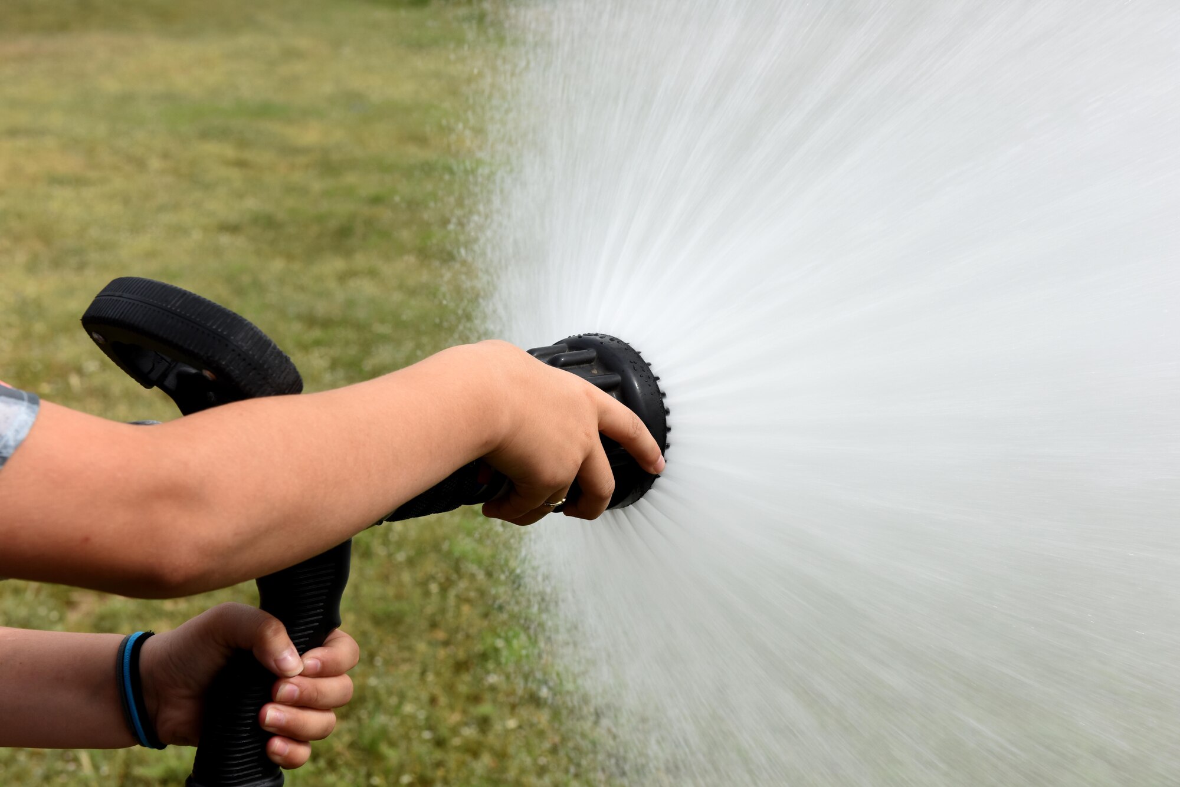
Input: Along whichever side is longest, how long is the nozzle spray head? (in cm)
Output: about 7.9 centimeters
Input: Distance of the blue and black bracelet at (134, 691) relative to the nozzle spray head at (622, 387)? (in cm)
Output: about 29.6 centimeters
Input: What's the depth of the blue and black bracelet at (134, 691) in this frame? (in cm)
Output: about 77.7 centimeters
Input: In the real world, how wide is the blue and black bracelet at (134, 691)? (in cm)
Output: about 1.2 centimeters
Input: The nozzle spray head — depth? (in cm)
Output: about 72.5 centimeters
